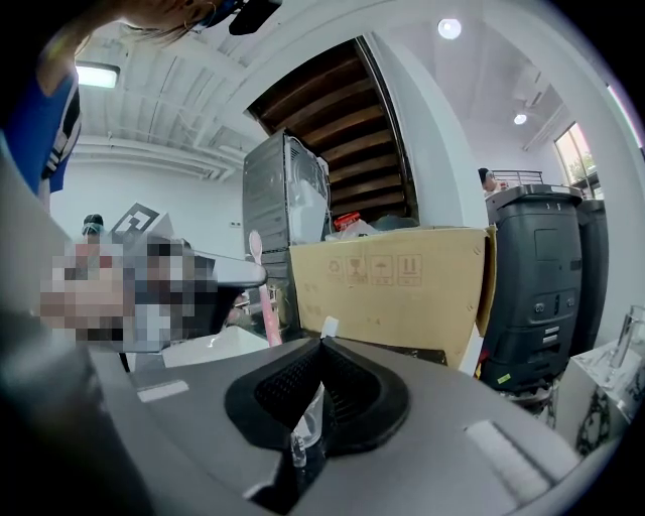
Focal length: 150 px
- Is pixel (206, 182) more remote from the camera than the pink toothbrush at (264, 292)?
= yes
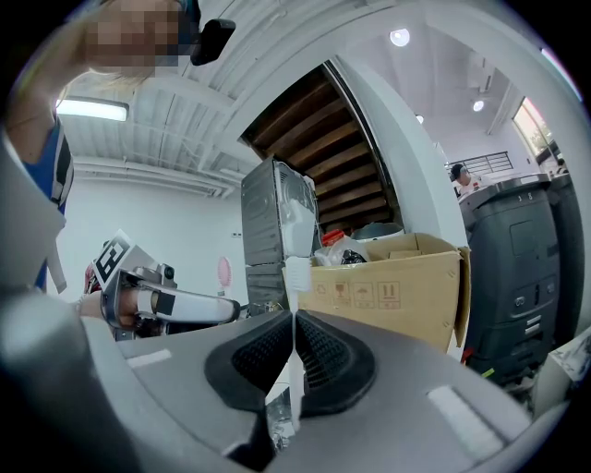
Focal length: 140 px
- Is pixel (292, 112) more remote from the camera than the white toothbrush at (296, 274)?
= yes
